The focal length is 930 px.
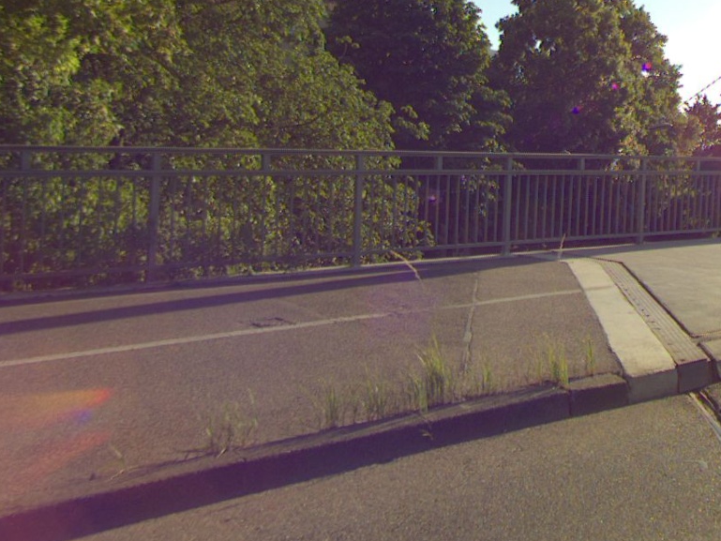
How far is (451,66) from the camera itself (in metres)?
34.8

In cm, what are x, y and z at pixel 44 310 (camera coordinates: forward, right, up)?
(756, -235, -26)

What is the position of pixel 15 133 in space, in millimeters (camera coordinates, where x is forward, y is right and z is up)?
(8425, -2916, 1161)

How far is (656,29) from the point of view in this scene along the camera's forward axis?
2450 inches

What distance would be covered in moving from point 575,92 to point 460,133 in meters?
9.63

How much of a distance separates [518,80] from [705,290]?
37.5 meters

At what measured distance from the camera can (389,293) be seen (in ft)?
27.2

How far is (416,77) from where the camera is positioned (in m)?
35.6

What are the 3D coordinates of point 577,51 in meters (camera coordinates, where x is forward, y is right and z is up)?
(41.50, 10.05, 9.70)

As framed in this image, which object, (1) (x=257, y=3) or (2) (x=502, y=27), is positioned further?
(2) (x=502, y=27)

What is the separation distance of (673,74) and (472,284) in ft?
198

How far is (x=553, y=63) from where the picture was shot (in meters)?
41.6

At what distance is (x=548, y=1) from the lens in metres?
42.0

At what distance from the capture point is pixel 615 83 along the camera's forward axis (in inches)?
1644

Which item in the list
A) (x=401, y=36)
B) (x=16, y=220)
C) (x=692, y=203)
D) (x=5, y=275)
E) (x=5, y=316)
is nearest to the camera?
(x=5, y=316)

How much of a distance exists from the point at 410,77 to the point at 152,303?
102 feet

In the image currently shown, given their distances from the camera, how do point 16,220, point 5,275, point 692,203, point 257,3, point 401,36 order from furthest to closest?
1. point 401,36
2. point 257,3
3. point 692,203
4. point 16,220
5. point 5,275

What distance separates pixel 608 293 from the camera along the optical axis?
8.34m

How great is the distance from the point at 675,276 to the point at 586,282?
119 cm

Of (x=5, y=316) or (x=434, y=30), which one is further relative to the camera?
(x=434, y=30)

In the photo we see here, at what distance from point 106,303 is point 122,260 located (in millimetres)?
1009

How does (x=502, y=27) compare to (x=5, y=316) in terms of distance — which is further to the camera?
(x=502, y=27)

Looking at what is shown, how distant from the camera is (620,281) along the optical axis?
9.10 meters
